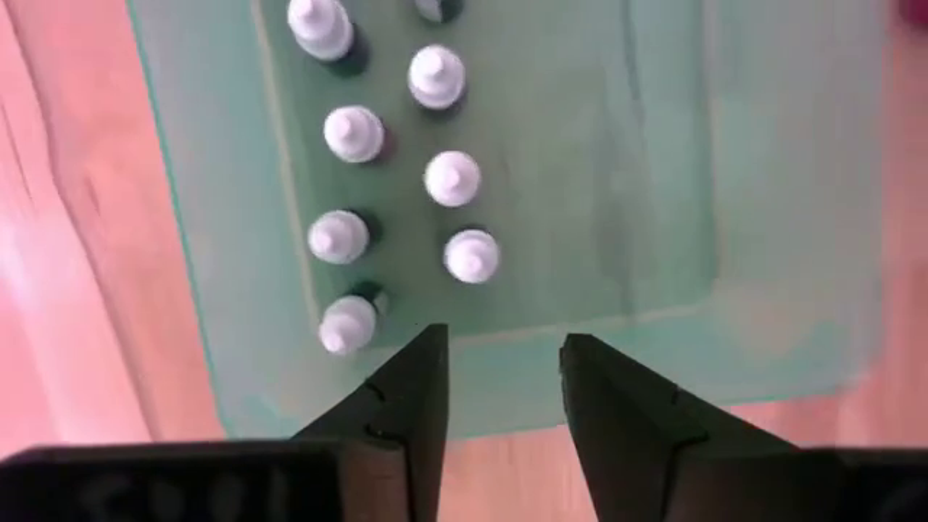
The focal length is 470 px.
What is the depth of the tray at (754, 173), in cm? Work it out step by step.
Actual span ≈ 28.5 cm
Edges: (177, 218), (880, 218)
Span in the image = 880 - 177 = 703 px
Distance = focal length × actual span / span in the image = 470 × 28.5 / 703 = 19.1 cm
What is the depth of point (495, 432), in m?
0.20
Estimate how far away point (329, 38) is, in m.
0.14
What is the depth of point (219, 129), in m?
0.18
